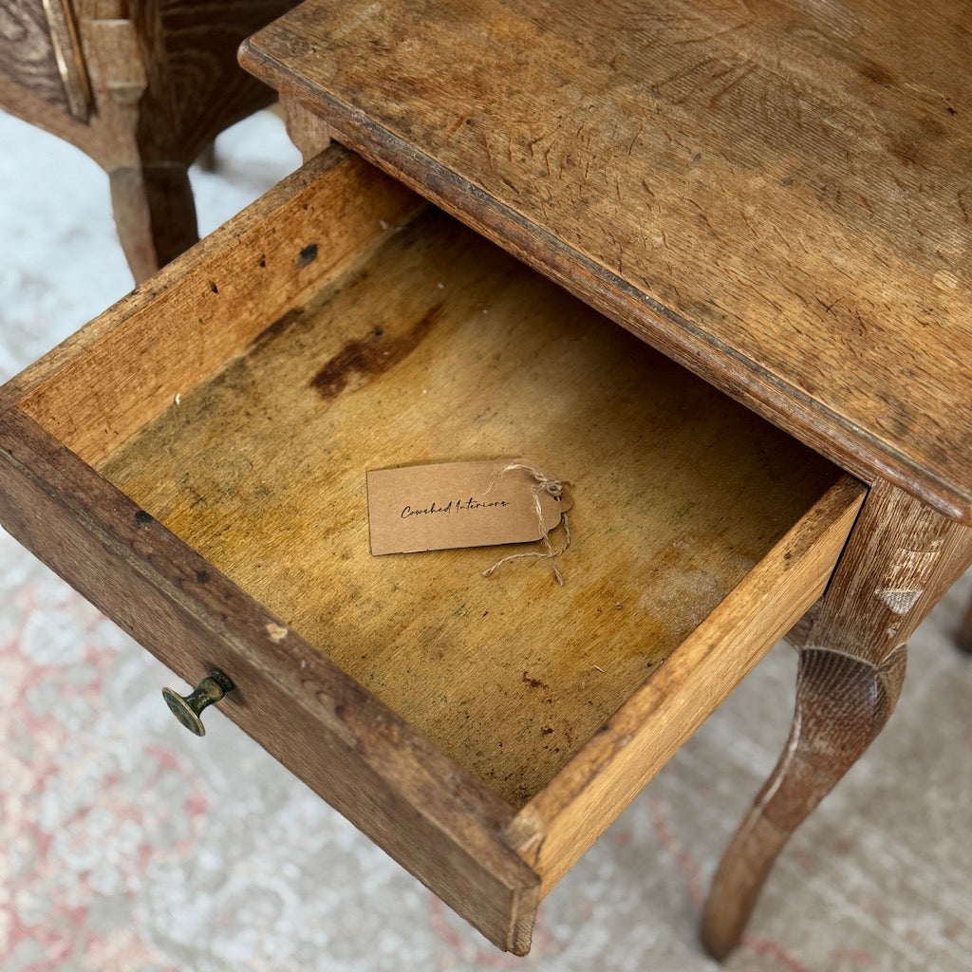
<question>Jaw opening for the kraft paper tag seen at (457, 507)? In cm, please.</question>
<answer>The kraft paper tag seen at (457, 507) measures 3.7 cm across.</answer>
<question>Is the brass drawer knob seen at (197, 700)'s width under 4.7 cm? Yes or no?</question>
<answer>yes</answer>
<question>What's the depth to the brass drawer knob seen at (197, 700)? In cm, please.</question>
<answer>The brass drawer knob seen at (197, 700) sits 84.3 cm from the camera.</answer>
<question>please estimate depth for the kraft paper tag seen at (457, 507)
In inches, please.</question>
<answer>The kraft paper tag seen at (457, 507) sits 37.3 in from the camera.</answer>
